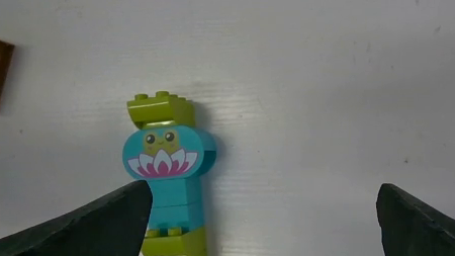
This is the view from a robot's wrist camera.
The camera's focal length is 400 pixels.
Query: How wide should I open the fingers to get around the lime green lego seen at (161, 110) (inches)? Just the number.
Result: 1
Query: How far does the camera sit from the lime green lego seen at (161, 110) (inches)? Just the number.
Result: 11
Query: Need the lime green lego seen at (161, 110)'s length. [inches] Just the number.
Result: 2
